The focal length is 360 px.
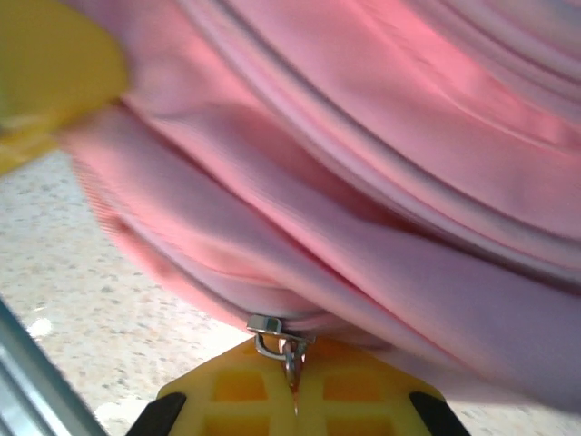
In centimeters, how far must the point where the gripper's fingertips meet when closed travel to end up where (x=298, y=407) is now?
3.4

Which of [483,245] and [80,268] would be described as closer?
[483,245]

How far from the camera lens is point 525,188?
85 millimetres

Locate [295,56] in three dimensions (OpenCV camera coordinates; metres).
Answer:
(0.001, -0.040, 0.087)

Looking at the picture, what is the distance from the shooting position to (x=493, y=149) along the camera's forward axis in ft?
0.279

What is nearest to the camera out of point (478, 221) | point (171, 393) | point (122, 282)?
point (171, 393)

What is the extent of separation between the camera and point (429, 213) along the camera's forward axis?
0.279 ft

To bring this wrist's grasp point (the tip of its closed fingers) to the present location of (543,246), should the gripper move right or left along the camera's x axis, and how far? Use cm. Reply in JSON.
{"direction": "right", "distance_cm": 5.9}

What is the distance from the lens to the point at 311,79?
87mm

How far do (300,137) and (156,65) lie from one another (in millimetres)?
45

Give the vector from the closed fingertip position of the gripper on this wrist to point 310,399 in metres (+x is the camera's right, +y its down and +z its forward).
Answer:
(0.002, -0.004, -0.032)

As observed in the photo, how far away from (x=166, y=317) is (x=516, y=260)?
0.187 metres

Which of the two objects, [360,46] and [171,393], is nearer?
[171,393]

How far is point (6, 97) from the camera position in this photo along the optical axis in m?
0.068

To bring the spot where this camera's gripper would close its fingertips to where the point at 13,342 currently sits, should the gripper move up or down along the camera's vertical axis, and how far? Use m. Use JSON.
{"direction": "down", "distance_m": 0.052}

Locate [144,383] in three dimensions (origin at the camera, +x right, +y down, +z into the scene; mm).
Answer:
(-89, 99, 214)

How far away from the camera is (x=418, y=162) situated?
0.276 feet

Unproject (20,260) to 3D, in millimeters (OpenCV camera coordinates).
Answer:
(-194, 28, 251)

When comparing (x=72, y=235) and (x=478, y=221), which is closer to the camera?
(x=478, y=221)

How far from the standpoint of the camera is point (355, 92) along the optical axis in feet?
0.284

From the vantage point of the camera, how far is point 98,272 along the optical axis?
0.229 meters

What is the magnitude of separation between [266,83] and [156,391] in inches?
7.82

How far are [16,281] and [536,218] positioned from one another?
309mm

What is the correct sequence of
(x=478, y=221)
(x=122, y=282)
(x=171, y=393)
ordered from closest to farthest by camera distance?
(x=171, y=393), (x=478, y=221), (x=122, y=282)

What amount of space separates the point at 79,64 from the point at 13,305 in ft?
0.811

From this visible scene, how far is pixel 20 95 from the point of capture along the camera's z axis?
70 mm

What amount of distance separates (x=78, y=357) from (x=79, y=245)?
7.3 cm
